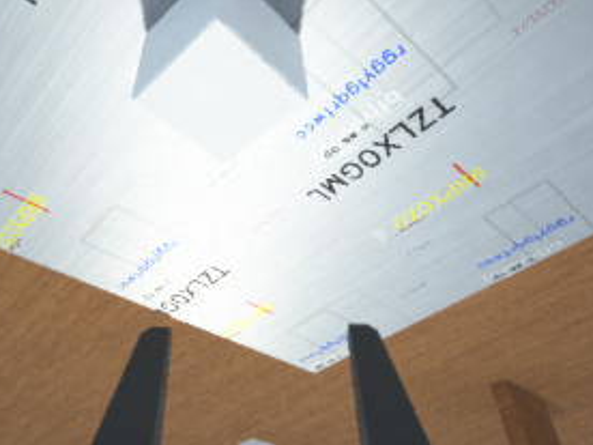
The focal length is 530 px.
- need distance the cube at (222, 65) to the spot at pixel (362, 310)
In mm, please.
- 238 mm
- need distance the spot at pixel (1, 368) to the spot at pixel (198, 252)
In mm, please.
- 2314 mm
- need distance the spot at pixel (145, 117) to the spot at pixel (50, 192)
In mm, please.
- 72 mm
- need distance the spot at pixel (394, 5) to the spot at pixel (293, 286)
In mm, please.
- 189 mm
